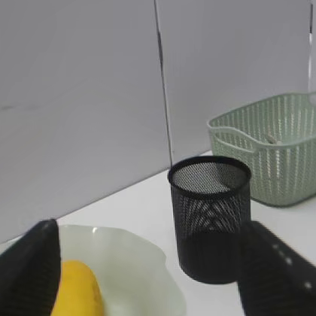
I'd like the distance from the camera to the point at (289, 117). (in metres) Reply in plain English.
From the viewpoint of this photo, the point at (289, 117) is 0.625 m away.
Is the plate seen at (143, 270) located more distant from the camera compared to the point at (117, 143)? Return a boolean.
false
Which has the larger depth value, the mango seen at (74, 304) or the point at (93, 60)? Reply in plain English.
For the mango seen at (74, 304) versus the point at (93, 60), the deeper object is the point at (93, 60).
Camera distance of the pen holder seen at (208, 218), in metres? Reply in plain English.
The distance from the camera to the pen holder seen at (208, 218) is 0.345 m.
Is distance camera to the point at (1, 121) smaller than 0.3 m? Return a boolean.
false
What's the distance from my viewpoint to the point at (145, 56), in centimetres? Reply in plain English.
In this image, the depth of the point at (145, 56) is roughly 53.3 cm.
